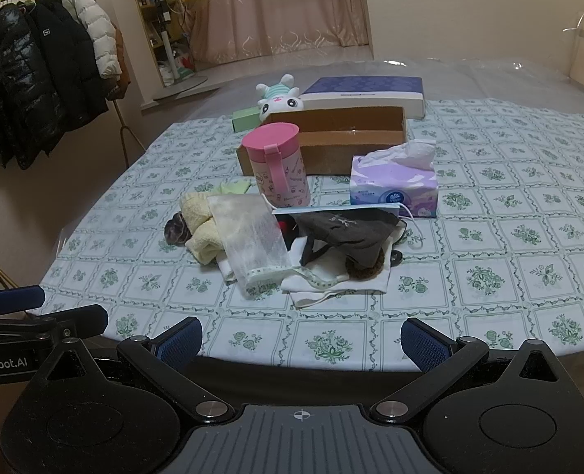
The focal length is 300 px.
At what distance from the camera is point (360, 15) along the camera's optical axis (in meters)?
1.698

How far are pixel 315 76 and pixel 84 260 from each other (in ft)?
3.732

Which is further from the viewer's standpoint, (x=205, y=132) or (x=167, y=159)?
(x=205, y=132)

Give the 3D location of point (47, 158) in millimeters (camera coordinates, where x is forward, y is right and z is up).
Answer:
(1116, -1201, 394)

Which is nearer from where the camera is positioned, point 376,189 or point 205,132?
point 376,189

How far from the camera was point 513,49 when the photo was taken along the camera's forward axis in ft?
3.586

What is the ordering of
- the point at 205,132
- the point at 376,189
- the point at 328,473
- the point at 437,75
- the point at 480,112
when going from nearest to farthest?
the point at 328,473, the point at 376,189, the point at 480,112, the point at 205,132, the point at 437,75

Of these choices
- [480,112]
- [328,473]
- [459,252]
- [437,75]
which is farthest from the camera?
[437,75]

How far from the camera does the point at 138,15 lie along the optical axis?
1.495m

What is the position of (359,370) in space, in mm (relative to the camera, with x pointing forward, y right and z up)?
(297, 71, -140)

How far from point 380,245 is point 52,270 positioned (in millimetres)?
687

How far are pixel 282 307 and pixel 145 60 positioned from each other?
2087 mm

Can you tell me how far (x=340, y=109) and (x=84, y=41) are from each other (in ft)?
3.734

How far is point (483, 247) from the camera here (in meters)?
0.378

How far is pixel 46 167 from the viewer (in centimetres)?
112.5

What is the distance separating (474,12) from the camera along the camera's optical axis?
1037 millimetres

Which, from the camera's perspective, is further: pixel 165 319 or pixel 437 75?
pixel 437 75

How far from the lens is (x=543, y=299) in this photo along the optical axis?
291mm

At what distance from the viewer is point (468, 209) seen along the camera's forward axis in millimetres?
444

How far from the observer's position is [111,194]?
73.5 cm

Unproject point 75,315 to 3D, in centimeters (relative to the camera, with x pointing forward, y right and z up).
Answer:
(14.3, -12.7, -4.4)

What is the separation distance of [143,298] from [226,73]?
1.837m

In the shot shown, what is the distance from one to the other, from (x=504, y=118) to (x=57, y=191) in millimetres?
1872
